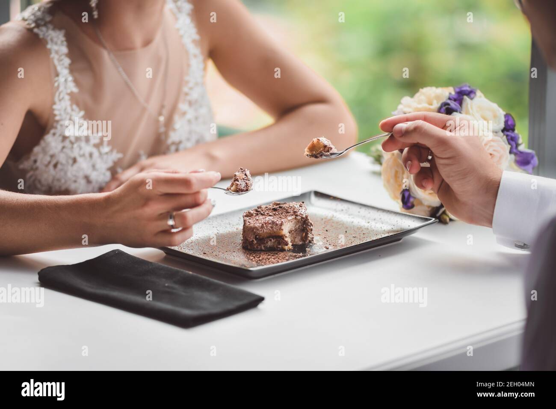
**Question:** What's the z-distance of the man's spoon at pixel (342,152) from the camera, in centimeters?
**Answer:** It's about 106 centimeters away.

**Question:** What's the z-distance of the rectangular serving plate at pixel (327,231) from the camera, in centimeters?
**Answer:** It's about 110 centimeters away.

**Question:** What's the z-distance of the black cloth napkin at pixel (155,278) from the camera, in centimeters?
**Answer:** It's about 95 centimeters away.

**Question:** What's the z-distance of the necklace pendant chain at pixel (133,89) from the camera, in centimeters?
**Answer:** It's about 136 centimeters away.

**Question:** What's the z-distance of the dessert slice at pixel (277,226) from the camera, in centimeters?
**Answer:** It's about 103 centimeters away.

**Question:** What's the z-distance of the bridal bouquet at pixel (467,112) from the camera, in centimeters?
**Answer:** It's about 114 centimeters away.

